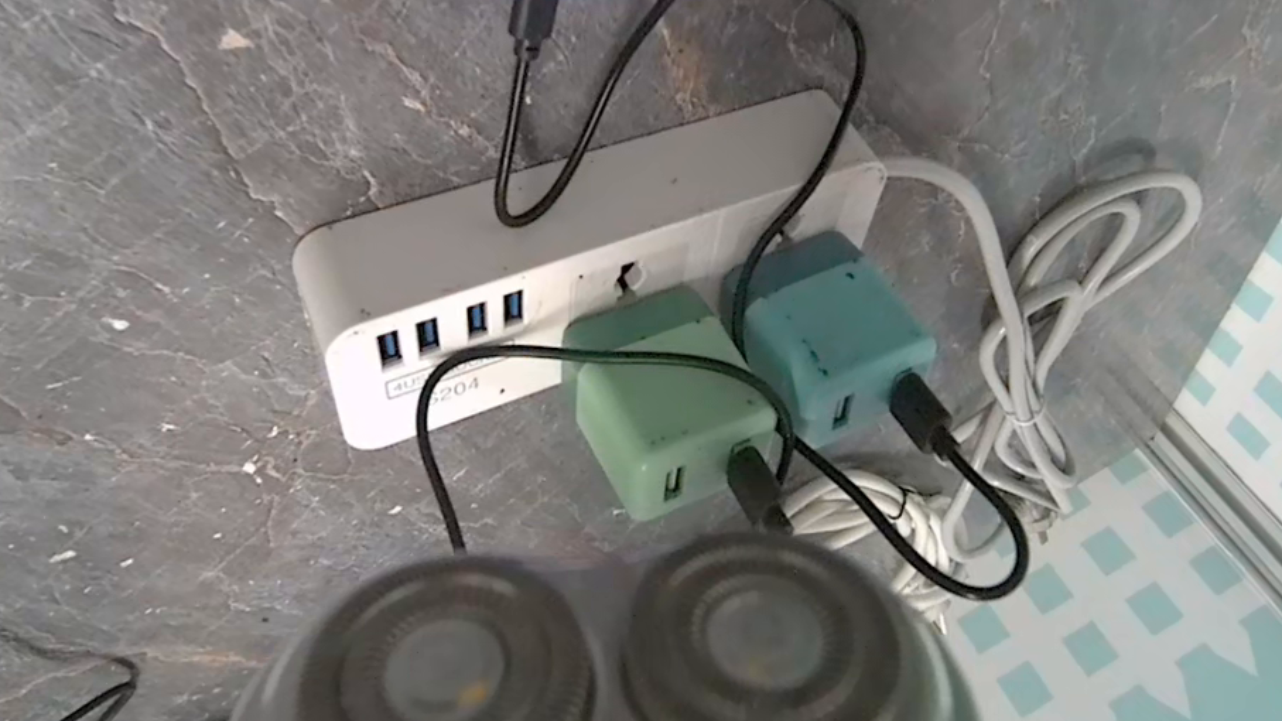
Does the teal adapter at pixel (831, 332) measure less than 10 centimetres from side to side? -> Yes
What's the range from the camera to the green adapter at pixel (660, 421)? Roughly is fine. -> 23 centimetres
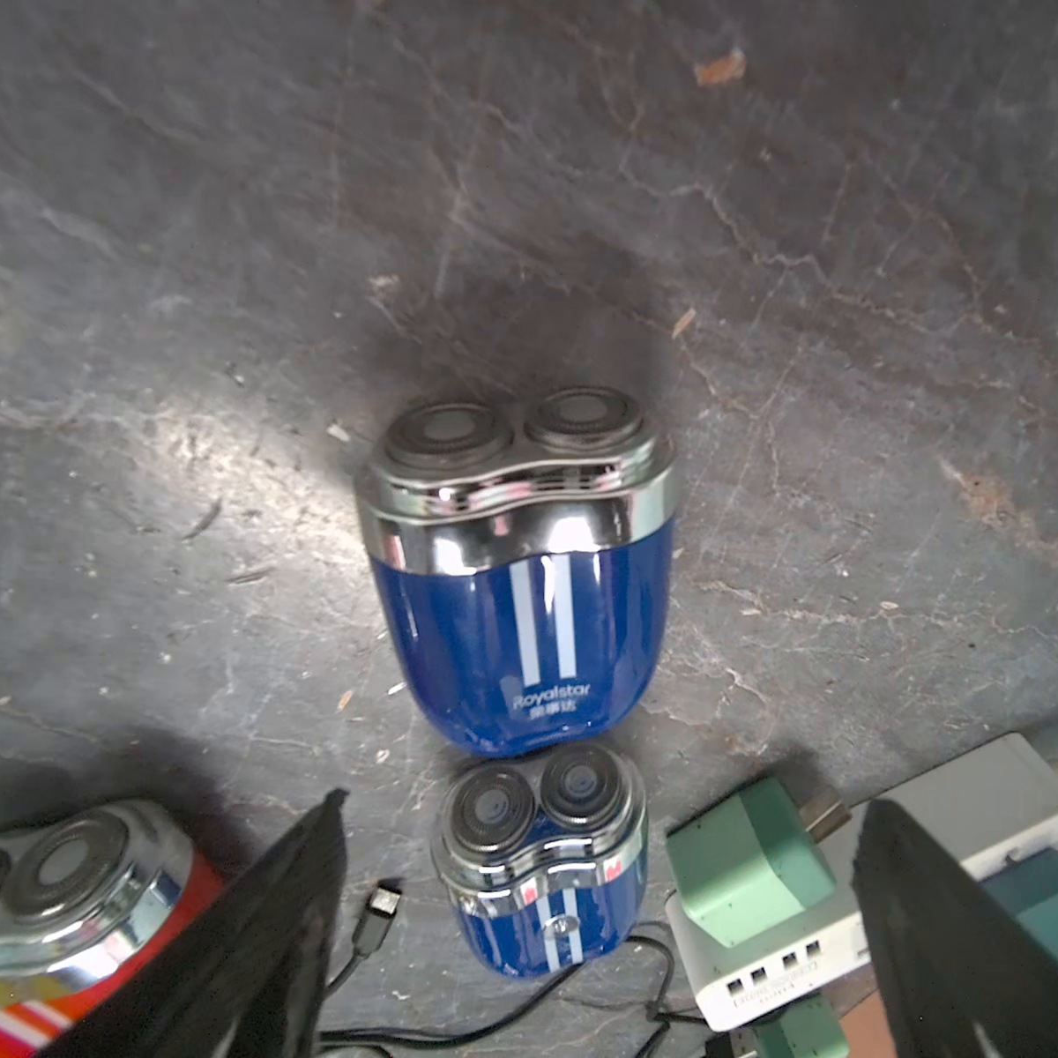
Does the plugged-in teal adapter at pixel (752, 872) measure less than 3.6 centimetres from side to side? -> No
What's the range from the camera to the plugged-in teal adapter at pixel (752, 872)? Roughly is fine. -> 19 centimetres
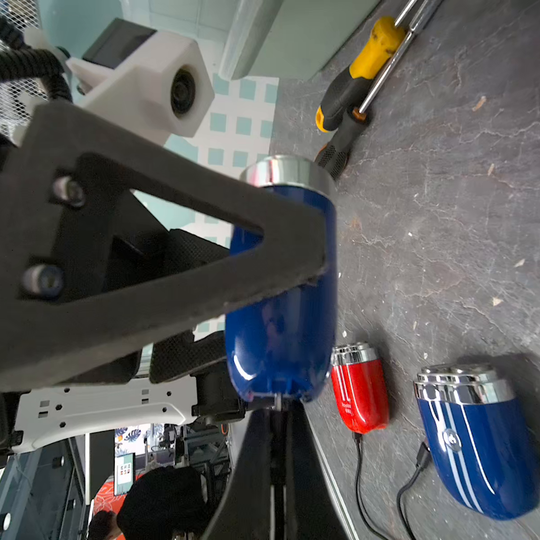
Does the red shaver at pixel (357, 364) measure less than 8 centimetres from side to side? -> Yes
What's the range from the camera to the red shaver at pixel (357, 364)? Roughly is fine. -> 26 centimetres
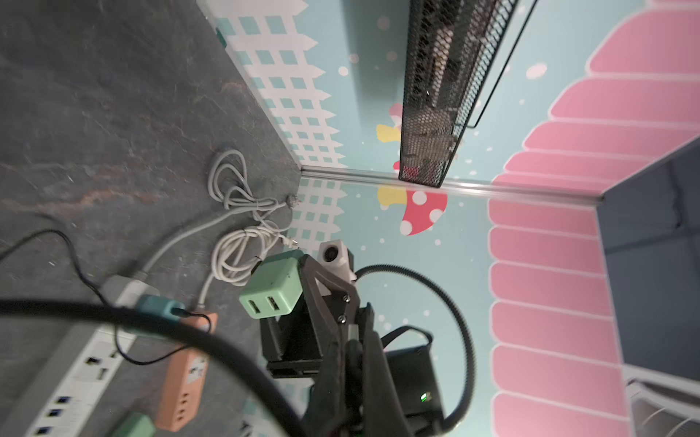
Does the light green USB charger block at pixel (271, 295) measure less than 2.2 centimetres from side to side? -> No
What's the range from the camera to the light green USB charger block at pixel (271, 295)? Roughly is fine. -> 18 centimetres
